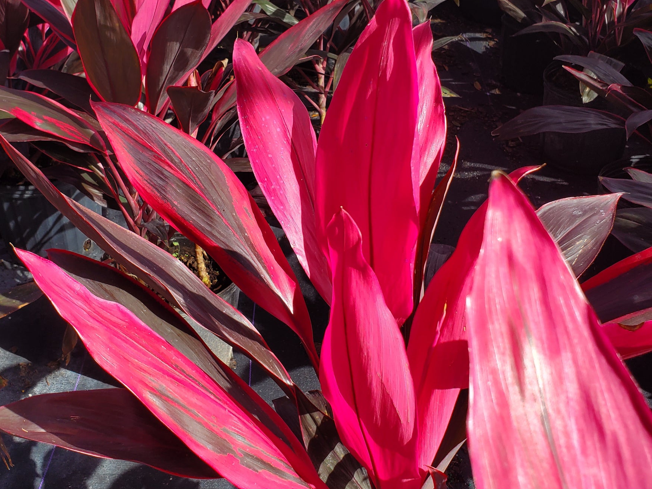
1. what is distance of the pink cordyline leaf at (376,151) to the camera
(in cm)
61.2 cm
